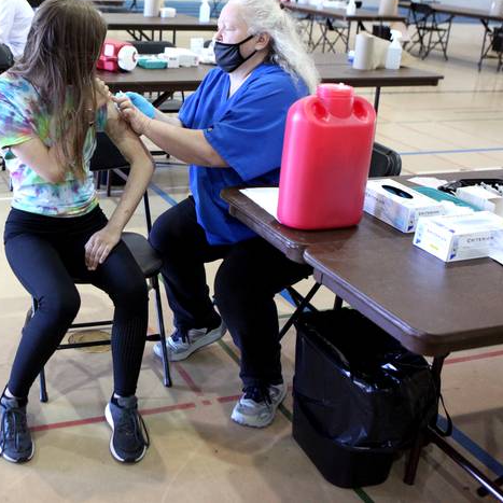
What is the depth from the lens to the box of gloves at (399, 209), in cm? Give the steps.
Opposite edges: (368, 181), (438, 214)
Physical span across the line of sight ~ 22.3 cm
Span in the image = sqrt((438 - 368)**2 + (214 - 181)**2) = 77 px
Focal length ~ 730 px
Depth = focal length * physical span / span in the image = 730 * 22.3 / 77 = 211.4 cm
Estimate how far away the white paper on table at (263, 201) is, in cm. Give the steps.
Opposite edges: (240, 189), (277, 218)
Physical span across the line of sight ~ 14.6 cm
Span in the image = sqrt((277 - 240)**2 + (218 - 189)**2) = 47 px
Depth = focal length * physical span / span in the image = 730 * 14.6 / 47 = 226.8 cm
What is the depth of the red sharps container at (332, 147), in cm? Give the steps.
Opposite edges: (335, 83), (318, 230)
Physical span across the line of sight ~ 39.5 cm
Span in the image = sqrt((335 - 318)**2 + (230 - 83)**2) = 148 px
Depth = focal length * physical span / span in the image = 730 * 39.5 / 148 = 194.8 cm
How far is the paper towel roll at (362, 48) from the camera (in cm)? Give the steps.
Opposite edges: (365, 31), (361, 70)
Physical span across the line of sight ~ 27.3 cm
Span in the image = sqrt((365 - 361)**2 + (70 - 31)**2) = 39 px
Depth = focal length * physical span / span in the image = 730 * 27.3 / 39 = 511.0 cm
